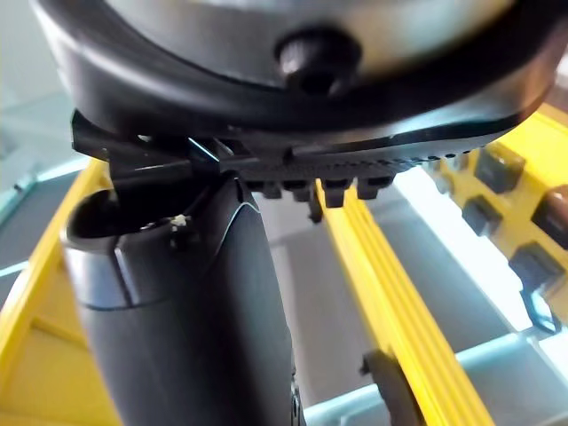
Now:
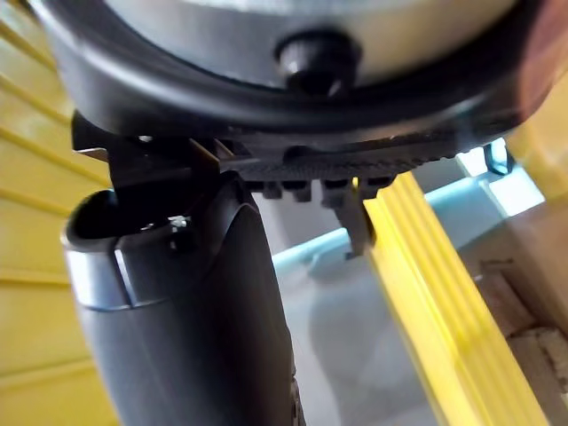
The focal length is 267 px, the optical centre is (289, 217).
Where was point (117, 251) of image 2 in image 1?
moved
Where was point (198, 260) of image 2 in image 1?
on the gripper
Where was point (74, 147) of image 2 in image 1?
on the gripper
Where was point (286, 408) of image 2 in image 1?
on the gripper
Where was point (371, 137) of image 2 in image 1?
on the gripper
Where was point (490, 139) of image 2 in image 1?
on the gripper
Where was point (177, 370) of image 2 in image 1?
moved
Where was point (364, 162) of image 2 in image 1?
on the gripper
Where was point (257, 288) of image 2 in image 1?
on the gripper
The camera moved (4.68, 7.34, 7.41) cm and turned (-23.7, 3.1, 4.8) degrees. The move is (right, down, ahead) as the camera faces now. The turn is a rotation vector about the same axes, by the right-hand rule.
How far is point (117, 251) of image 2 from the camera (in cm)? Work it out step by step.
Same point in image 1: it moved, so can't triangulate
Depth ≈ 5.6 cm
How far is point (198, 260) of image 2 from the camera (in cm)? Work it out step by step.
Same point in image 1: it moves with the camera, so can't triangulate
Depth ≈ 5.9 cm
